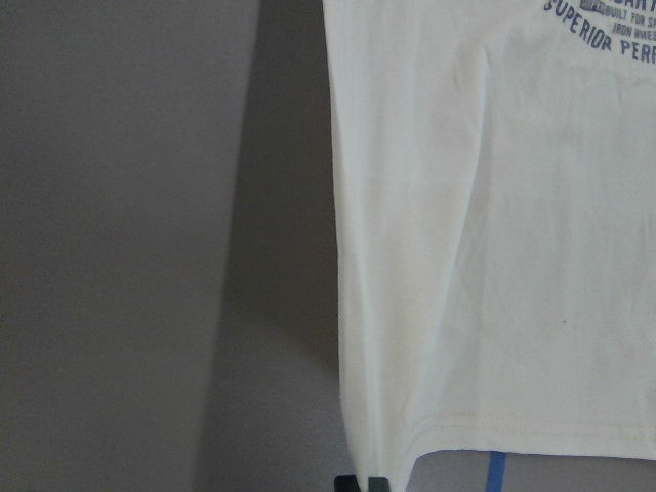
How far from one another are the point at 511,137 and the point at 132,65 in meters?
0.20

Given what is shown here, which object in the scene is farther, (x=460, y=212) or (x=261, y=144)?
(x=460, y=212)

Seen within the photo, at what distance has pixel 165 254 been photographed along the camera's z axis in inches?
8.86

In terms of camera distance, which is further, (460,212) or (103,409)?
(460,212)

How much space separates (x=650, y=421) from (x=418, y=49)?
25.9 centimetres

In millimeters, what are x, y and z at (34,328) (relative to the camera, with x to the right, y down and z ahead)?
(-133, 36, 215)

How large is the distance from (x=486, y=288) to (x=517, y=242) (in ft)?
0.10

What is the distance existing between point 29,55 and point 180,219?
3.79 inches

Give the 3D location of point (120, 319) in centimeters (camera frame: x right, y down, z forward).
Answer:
(-9.7, 3.3, 22.2)

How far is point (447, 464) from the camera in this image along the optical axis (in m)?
0.26

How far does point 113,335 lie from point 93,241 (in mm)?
45

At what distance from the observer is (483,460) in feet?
0.87

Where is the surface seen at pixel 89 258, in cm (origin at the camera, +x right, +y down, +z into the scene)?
(-10.9, 0.5, 21.8)

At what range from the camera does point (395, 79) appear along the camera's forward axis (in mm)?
244

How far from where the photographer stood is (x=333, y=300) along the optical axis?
0.796ft

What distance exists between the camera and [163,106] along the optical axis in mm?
222

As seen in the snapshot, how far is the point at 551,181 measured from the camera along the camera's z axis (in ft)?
0.89

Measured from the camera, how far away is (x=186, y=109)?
8.81 inches

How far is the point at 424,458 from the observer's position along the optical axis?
258 mm

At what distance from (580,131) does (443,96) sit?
8.7 cm

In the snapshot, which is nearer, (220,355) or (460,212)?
(220,355)
